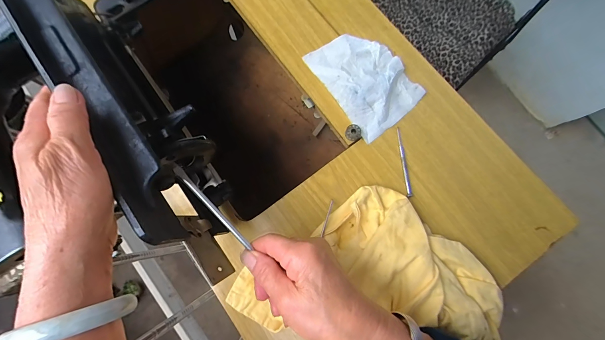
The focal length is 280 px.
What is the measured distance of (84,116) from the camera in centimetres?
20.8

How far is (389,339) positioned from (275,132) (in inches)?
17.94

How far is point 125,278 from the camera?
0.702m

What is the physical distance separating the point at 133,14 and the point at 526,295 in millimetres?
1383

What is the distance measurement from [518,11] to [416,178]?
0.765m

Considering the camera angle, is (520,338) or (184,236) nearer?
(184,236)

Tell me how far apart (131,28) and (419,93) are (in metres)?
0.412

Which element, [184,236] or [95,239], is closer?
[95,239]

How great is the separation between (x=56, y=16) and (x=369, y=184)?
0.370 metres

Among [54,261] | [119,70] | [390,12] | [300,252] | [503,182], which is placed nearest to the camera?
[54,261]

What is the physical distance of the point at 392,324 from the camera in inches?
9.41

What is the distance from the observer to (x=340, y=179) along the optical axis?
38.6 centimetres

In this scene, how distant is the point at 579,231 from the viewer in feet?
3.348

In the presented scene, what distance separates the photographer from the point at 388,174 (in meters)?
0.384

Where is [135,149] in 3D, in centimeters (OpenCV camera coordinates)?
(-13.3, -1.7, 22.6)

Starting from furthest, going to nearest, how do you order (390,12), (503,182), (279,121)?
(390,12)
(279,121)
(503,182)

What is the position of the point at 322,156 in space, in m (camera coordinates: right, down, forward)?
(0.040, -0.028, 0.576)

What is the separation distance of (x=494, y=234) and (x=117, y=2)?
2.111ft

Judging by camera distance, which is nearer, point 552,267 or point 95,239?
point 95,239

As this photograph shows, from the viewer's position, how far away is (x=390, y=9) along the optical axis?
0.796 meters

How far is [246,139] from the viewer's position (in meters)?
0.625

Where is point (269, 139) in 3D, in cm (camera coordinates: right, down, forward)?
(-7.2, -6.7, 61.1)

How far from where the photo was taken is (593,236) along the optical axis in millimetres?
1026
